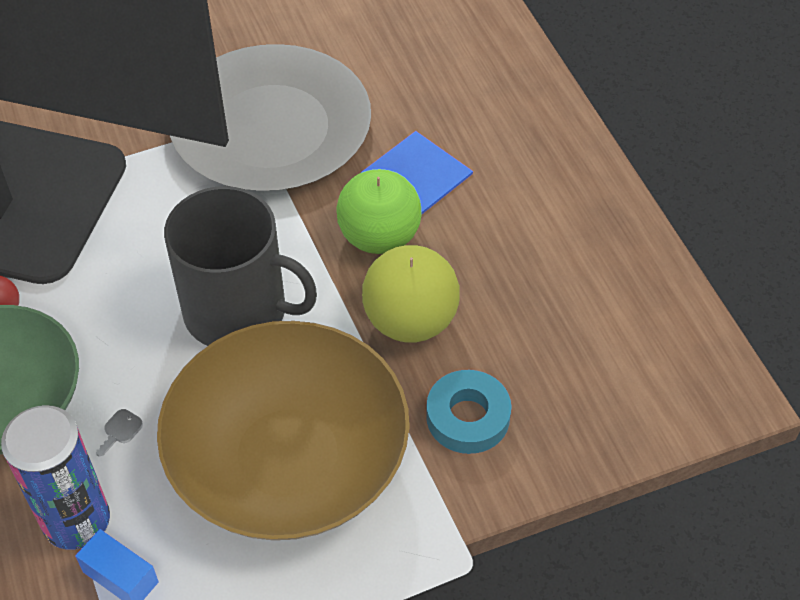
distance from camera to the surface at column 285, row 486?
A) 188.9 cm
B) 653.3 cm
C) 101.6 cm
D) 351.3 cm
C)
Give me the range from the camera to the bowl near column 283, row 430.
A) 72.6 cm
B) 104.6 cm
B)
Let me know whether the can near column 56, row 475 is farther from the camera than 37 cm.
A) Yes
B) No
A)
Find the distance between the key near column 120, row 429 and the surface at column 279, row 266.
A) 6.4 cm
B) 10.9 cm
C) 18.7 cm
C)
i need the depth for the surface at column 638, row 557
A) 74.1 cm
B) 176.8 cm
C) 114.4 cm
B)
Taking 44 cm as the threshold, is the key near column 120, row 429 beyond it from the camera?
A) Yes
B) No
A)
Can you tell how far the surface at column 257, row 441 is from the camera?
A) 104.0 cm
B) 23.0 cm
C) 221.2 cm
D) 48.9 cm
A)
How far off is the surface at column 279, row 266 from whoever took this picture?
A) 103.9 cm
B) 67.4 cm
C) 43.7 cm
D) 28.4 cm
A)
